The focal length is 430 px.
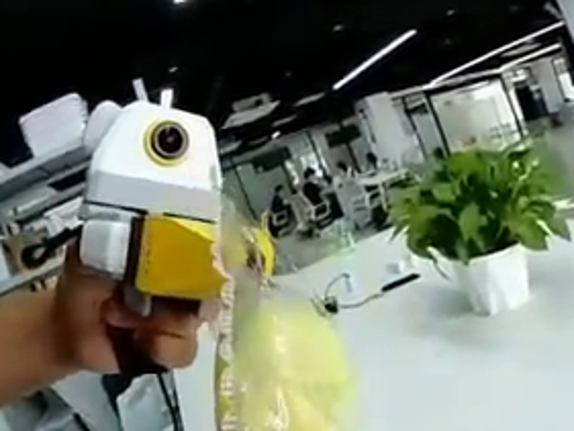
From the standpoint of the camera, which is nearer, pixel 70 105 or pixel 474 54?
pixel 70 105

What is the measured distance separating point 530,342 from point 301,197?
18.521 feet

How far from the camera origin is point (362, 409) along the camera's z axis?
0.632 meters

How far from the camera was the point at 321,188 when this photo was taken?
20.372 feet

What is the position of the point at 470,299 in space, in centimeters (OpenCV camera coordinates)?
(37.1, 16.2, 80.1)

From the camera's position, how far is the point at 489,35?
5291 mm

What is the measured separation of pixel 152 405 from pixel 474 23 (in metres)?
6.054

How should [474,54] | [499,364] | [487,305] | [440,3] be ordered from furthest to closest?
[474,54], [440,3], [487,305], [499,364]

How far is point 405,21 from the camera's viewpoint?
486.4cm

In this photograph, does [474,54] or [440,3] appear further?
[474,54]

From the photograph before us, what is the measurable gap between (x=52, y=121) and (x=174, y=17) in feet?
4.962

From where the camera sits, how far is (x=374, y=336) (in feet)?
2.951

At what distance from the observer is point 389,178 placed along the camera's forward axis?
605.8 centimetres

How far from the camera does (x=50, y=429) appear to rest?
2.031 meters

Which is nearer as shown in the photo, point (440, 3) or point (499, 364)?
point (499, 364)

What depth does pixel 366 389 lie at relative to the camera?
68.9 centimetres

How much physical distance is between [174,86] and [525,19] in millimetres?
4828

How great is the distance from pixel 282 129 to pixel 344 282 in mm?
5035

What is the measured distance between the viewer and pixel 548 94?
16.549ft

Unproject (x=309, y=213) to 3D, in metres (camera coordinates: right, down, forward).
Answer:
(0.324, -0.033, 6.236)

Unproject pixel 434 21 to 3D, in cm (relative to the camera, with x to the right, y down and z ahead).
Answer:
(188.8, -259.8, 503.1)

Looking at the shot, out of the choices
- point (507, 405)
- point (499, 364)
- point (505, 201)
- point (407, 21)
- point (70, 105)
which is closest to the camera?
point (507, 405)

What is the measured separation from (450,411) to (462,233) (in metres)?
0.294
